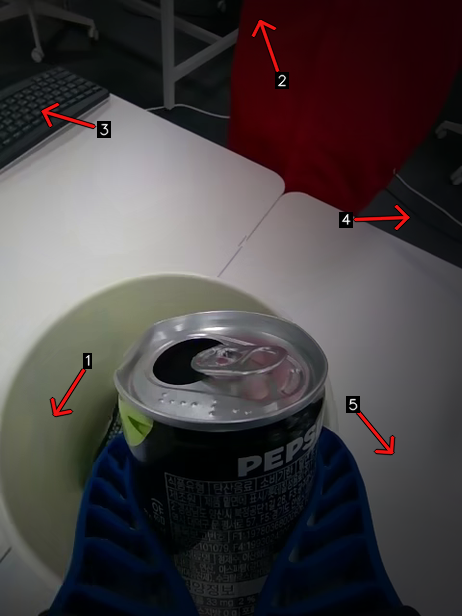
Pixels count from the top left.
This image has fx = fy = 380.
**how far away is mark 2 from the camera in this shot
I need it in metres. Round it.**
0.59

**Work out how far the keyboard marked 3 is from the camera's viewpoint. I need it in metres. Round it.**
0.70

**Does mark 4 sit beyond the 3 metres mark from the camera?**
nope

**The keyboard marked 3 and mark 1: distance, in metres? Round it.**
0.65

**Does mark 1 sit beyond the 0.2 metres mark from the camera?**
yep

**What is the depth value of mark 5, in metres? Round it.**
0.46

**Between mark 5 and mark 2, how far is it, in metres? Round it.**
0.66

